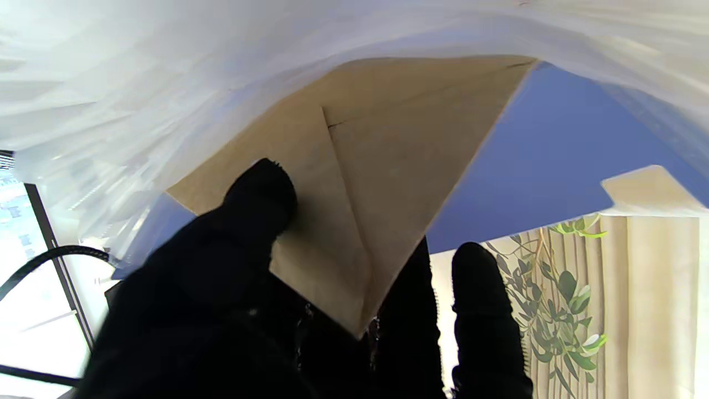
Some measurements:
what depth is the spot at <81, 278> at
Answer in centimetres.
Along the camera's viewing axis, the spot at <81, 278> is 241.5 cm out.
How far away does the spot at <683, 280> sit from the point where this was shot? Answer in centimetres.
The depth of the spot at <683, 280> is 38.4 cm.
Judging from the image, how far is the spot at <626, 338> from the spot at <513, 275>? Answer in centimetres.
Measured point to point, the spot at <626, 338> and the spot at <513, 275> are 24.9 cm apart.
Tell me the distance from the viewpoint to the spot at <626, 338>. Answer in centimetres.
The spot at <626, 338> is at a depth of 45.6 cm.
